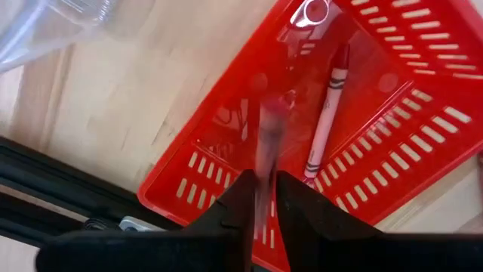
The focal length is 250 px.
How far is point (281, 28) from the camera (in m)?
0.14
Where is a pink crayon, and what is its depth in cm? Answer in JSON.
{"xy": [341, 59], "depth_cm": 14.1}
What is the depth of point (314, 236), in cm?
6.3
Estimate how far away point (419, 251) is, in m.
0.04
